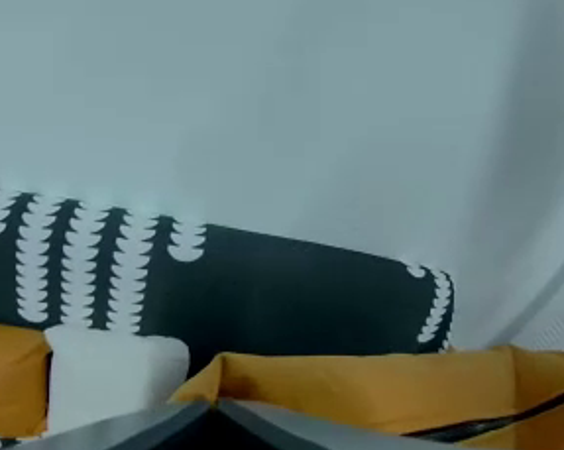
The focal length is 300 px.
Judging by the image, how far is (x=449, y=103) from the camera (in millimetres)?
401

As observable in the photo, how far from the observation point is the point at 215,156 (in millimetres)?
368

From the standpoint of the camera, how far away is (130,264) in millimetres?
339

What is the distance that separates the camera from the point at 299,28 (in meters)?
0.314

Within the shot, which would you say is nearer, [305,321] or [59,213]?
[59,213]

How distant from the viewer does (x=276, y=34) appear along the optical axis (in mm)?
311

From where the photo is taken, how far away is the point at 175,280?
36.5 cm

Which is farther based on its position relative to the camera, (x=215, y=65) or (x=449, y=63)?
(x=449, y=63)

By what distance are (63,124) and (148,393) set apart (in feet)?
1.238

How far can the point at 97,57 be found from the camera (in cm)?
27.1

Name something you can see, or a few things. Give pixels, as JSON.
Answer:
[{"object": "cushion", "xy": [368, 388]}]

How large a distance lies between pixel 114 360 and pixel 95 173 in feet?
0.836

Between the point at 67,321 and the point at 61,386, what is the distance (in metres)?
0.093

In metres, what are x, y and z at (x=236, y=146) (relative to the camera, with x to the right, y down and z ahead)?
(-0.054, -0.100, 0.369)

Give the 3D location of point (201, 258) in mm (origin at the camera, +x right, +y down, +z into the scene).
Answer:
(-104, 43, 375)

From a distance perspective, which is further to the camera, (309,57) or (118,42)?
(309,57)

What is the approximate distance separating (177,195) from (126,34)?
208mm

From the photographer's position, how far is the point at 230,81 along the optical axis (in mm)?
327
